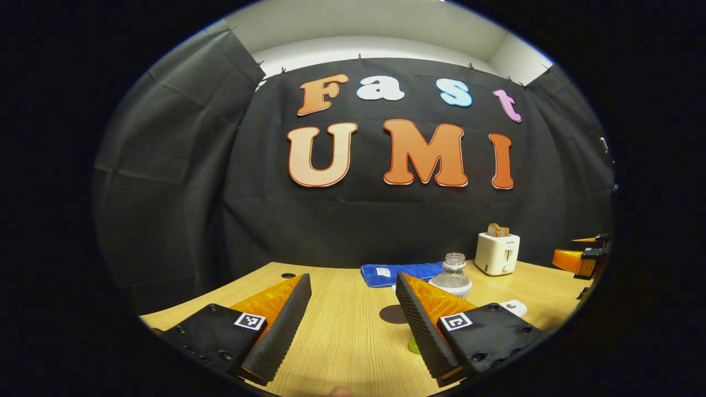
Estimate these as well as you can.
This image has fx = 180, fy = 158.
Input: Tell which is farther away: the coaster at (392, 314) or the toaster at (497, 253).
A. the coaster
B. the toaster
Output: B.
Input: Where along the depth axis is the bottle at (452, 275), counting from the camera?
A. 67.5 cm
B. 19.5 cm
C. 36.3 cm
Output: B.
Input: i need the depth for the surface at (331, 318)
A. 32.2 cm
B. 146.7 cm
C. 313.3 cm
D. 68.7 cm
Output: A.
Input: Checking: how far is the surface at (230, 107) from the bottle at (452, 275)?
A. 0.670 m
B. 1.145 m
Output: B.
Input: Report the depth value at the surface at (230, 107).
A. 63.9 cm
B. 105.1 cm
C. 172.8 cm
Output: A.
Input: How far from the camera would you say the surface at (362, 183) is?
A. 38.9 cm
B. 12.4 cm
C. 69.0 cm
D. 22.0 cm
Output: C.
